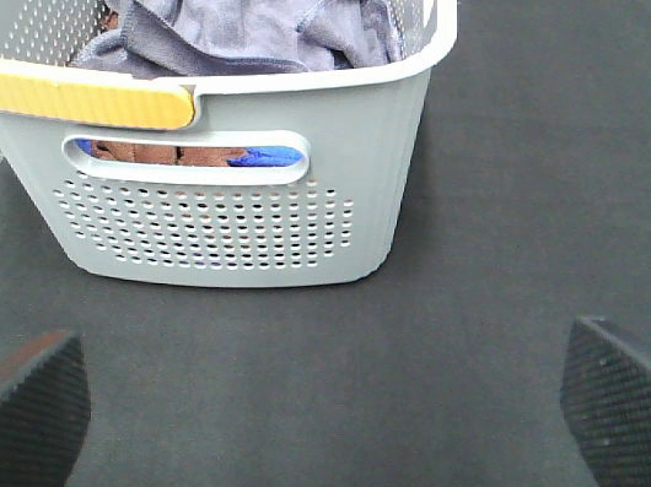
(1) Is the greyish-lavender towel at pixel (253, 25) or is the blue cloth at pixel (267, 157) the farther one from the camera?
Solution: greyish-lavender towel
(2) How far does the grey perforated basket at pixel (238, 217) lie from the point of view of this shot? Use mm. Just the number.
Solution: 341
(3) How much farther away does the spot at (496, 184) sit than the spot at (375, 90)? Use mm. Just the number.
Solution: 213
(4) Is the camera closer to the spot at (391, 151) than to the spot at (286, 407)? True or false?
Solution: true
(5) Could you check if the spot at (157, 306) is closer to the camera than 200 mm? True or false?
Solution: false
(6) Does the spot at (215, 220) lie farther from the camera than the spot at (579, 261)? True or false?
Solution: false
